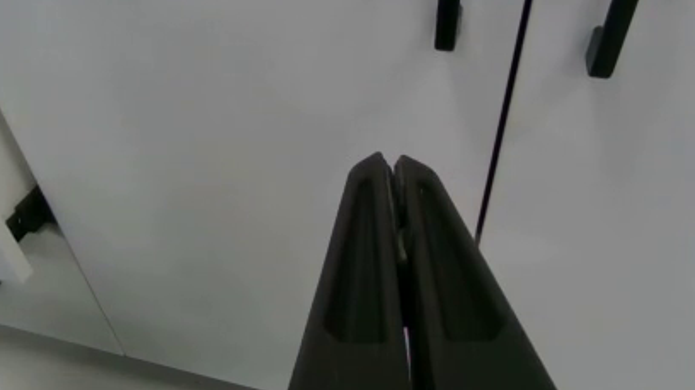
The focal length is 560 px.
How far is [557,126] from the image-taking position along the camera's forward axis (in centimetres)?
32.5

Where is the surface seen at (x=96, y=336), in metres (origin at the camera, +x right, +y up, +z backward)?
(-0.305, -0.172, -0.673)

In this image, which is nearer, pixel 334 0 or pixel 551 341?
pixel 334 0

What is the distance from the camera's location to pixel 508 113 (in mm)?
328

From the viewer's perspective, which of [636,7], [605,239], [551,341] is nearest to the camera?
[636,7]

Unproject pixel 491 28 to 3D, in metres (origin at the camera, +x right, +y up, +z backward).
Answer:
(0.077, 0.090, -0.295)

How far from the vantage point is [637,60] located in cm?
28.6

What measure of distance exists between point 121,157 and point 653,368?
0.460 metres

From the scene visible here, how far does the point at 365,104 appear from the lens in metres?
0.348

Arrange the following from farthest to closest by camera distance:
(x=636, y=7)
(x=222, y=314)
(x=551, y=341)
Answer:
(x=222, y=314) > (x=551, y=341) > (x=636, y=7)

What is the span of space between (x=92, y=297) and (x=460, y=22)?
1.658 feet

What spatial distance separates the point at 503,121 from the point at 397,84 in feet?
0.223

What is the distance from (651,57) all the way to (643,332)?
23.4cm

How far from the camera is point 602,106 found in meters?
0.308

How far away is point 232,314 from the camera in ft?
1.820

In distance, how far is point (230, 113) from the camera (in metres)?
0.381

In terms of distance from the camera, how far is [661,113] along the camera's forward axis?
0.992ft

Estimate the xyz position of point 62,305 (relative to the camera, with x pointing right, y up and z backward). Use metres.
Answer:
(-0.330, -0.128, -0.641)

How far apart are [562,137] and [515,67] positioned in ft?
0.178

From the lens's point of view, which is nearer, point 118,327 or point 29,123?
point 29,123

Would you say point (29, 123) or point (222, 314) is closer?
point (29, 123)

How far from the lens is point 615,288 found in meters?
0.398

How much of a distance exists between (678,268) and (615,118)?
13.2 cm
